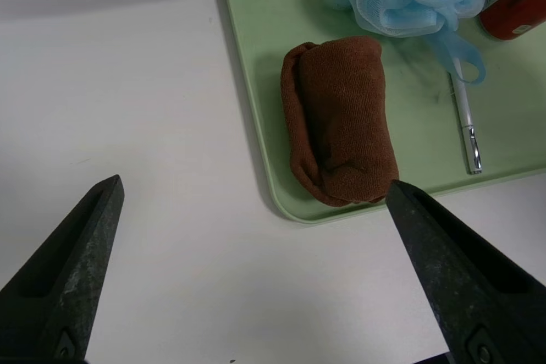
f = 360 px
**To pick up the brown towel at (333, 83), how wide is it across (inches)? Just the number.**
2.8

**What does the brown towel at (333, 83) measure lengthwise (inches)? Just the number.**
4.8

**How far would I have to move to get from the slim white pen at (458, 84) to the brown towel at (333, 83) in a straight line (inches)? Just the number.**
6.8

